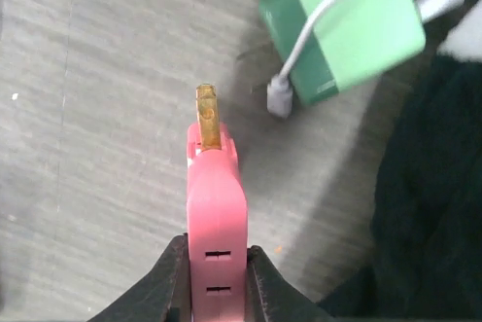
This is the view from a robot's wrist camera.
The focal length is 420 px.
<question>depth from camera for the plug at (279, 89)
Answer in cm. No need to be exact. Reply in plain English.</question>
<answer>The depth is 16 centimeters.</answer>
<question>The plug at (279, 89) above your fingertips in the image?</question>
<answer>Yes.</answer>
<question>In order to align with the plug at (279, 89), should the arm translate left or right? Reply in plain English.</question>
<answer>Right.</answer>
